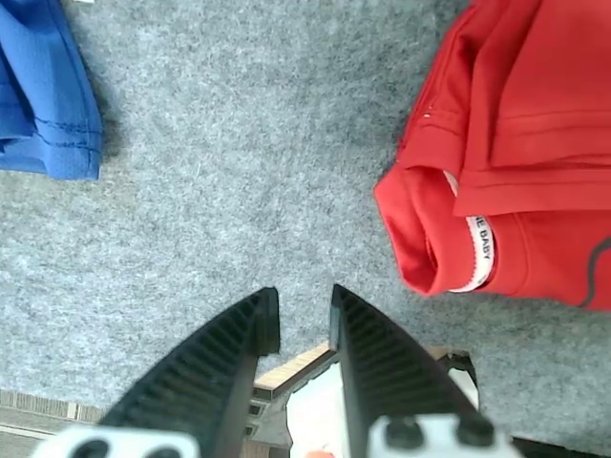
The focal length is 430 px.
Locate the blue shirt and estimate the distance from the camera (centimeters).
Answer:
(38,86), 11.1 centimeters

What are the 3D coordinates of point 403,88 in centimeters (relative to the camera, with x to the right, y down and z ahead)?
(3.3, -4.3, 13.5)

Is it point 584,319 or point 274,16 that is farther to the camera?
point 584,319

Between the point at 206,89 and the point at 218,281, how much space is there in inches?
2.87

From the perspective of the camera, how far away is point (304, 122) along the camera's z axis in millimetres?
138

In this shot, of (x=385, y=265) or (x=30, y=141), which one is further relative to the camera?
(x=385, y=265)

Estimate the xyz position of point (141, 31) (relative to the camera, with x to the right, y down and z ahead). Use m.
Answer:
(-0.043, -0.053, 0.120)

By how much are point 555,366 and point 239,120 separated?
0.631 feet

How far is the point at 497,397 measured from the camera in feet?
0.728

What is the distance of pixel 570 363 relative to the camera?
8.37 inches

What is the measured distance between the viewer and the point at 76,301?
16.7cm

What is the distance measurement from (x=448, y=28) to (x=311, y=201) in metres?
0.068

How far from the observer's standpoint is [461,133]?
130 millimetres

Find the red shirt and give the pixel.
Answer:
[535,144]

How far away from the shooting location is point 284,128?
0.139 metres

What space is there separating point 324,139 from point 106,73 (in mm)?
67

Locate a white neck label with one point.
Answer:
(484, 253)

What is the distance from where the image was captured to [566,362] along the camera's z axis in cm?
21.2

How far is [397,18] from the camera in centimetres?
12.6
